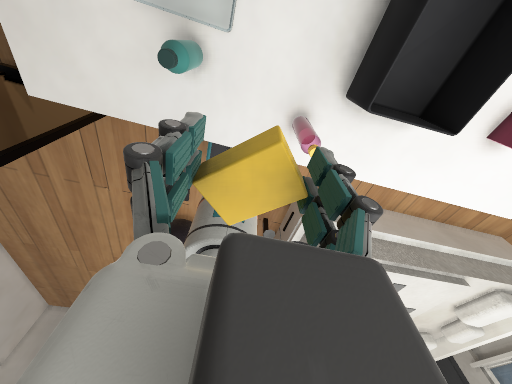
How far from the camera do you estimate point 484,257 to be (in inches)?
76.59

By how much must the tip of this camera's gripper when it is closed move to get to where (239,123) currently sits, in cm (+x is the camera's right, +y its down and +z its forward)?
(-4.5, -17.1, 39.8)

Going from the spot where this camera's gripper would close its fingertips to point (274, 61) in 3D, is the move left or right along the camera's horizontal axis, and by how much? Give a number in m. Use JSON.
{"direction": "right", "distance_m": 0.043}

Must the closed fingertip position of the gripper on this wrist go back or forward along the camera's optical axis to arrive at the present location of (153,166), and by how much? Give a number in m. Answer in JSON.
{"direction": "back", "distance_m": 0.069}

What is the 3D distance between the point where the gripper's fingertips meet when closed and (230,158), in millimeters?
21

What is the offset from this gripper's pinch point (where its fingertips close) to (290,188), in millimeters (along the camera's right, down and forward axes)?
(25, 16, -8)

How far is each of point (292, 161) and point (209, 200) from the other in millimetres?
67

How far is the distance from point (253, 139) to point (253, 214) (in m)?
0.057

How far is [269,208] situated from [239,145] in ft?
0.173

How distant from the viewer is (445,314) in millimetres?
2172

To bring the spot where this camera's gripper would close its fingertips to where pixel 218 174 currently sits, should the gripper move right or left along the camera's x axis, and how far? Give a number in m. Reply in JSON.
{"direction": "left", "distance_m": 0.025}

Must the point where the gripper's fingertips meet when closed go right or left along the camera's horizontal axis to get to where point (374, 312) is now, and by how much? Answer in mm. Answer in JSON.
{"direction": "right", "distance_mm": 18}

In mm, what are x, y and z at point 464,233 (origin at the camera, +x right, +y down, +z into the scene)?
(2248, 448, 2143)

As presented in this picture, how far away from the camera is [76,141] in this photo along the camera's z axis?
1.665 m

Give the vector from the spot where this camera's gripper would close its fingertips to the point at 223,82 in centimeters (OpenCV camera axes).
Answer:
(-7.9, -25.0, 33.9)

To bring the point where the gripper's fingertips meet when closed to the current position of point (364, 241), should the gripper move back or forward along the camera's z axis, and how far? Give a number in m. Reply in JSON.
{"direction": "back", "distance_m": 0.070}

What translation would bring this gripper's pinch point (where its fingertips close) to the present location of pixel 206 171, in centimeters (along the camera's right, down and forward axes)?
(-3.5, 0.3, -0.7)

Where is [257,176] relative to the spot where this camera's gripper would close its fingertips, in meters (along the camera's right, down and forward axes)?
(0.002, 0.007, -0.013)

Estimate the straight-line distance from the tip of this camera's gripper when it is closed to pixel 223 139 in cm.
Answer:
45.7

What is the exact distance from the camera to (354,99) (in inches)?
17.82
